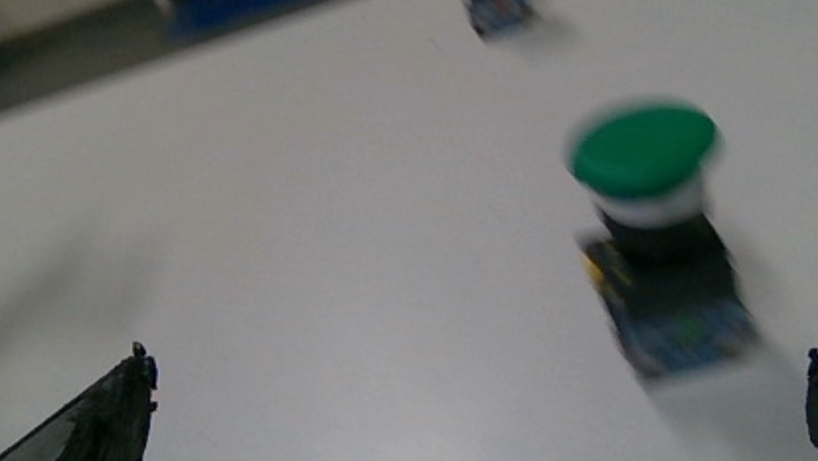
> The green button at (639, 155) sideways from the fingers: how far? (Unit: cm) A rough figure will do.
right 5 centimetres
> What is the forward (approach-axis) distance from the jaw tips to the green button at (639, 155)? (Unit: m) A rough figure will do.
0.10 metres
